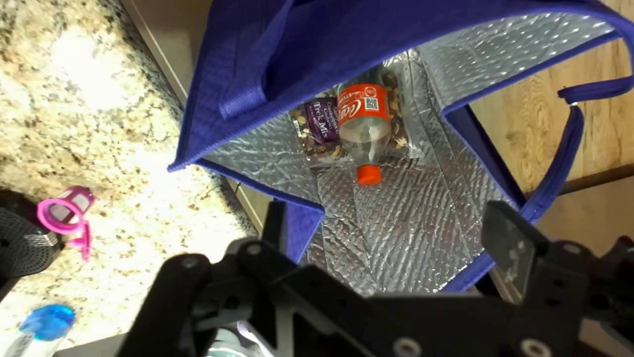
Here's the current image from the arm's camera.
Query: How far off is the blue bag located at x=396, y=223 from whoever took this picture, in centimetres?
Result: 47.8 cm
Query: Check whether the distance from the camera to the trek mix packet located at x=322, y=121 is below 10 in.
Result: no
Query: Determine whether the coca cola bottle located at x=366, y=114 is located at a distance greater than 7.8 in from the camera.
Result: yes
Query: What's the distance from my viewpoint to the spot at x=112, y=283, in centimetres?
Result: 56.1 cm
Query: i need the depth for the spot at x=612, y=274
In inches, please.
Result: 4.4 in
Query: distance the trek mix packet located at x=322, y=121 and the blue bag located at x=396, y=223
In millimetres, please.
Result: 203 mm
